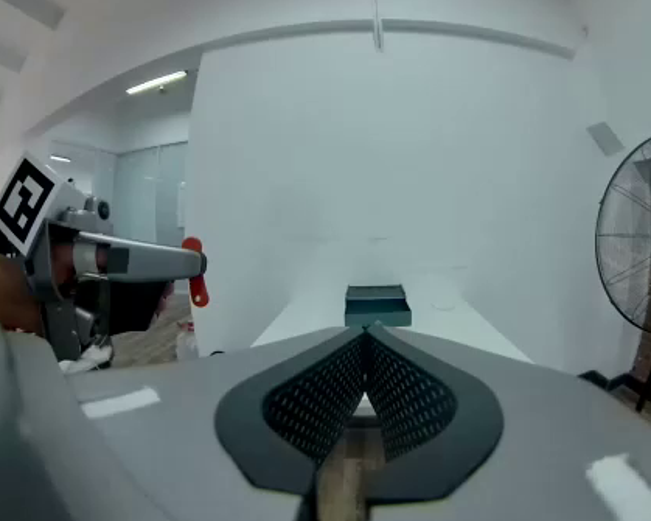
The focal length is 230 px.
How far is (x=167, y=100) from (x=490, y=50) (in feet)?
16.112

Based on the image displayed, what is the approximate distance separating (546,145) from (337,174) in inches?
42.37

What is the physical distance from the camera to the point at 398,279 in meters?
1.002

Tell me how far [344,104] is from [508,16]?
1.114 m

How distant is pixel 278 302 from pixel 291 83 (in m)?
1.050

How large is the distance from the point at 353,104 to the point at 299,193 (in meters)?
0.481

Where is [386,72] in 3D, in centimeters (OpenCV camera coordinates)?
(25.8, -88.0, 85.6)

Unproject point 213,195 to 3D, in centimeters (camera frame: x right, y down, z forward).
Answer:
(-55.8, -30.1, 110.1)

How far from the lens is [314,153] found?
0.980 m

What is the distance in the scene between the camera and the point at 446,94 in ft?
2.691

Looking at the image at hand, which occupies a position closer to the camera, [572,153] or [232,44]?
[572,153]

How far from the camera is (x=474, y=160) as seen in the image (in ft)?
2.795

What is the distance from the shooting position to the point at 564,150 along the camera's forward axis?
2.394 feet

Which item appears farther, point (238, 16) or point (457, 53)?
point (238, 16)

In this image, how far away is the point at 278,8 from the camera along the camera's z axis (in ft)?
2.760

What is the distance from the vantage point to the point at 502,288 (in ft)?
3.008

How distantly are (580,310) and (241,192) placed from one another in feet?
6.156

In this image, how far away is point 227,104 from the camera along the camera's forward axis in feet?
3.354

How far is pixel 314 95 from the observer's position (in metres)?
0.937

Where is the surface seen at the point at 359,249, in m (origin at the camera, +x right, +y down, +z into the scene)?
(0.147, -0.045, 1.012)
